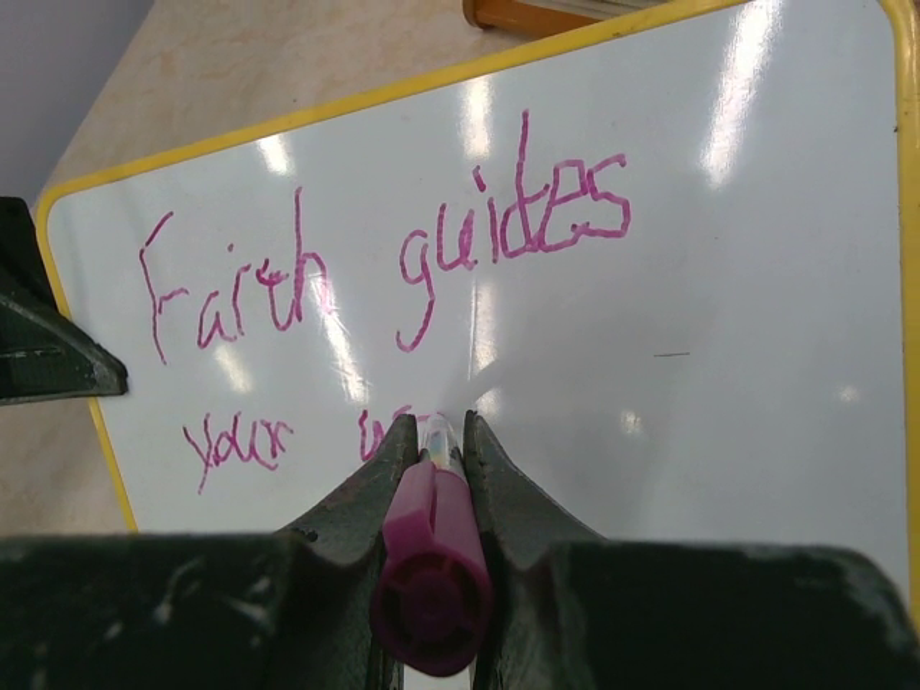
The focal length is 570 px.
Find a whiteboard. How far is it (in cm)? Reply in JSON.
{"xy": [605, 252], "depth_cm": 18.8}
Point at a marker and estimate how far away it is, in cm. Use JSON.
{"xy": [433, 595], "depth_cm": 7.7}
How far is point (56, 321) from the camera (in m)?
0.27
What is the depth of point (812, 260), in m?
0.17
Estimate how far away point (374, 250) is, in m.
0.21
